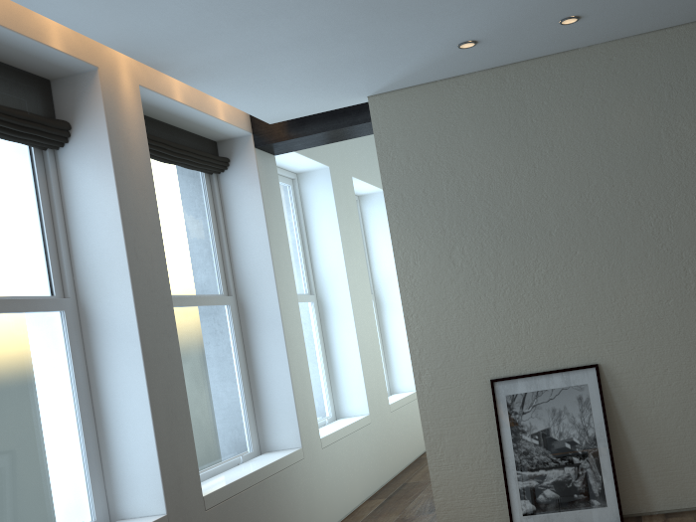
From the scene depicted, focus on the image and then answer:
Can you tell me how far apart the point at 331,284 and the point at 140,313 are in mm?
3702

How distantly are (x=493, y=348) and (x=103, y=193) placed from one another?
2607 mm

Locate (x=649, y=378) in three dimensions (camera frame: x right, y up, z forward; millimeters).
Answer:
(1897, -737, 5407)

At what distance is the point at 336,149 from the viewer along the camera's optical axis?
8.58 metres

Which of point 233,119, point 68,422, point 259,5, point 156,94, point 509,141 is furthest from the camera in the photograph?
point 233,119

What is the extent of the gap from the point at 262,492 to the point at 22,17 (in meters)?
3.10

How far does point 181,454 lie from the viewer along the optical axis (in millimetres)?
4753

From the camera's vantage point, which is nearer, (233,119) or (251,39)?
(251,39)

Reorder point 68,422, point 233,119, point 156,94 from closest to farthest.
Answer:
1. point 68,422
2. point 156,94
3. point 233,119

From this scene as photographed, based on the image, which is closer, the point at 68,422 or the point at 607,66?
the point at 68,422

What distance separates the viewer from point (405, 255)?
591 centimetres

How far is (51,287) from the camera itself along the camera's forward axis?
4.59 metres

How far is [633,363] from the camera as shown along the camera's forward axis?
544cm

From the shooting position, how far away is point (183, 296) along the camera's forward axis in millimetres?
5805

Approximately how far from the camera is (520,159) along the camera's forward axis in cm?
570

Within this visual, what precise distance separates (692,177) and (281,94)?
2.63m

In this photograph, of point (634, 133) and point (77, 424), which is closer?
point (77, 424)

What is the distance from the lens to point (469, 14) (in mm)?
4697

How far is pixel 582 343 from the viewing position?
5.54m

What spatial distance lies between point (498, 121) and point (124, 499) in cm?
324

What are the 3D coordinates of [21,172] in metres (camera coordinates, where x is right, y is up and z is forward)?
(-1.62, 0.44, 4.55)

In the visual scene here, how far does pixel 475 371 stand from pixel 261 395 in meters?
1.68

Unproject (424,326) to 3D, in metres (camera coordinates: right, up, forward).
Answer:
(0.51, -0.44, 5.85)
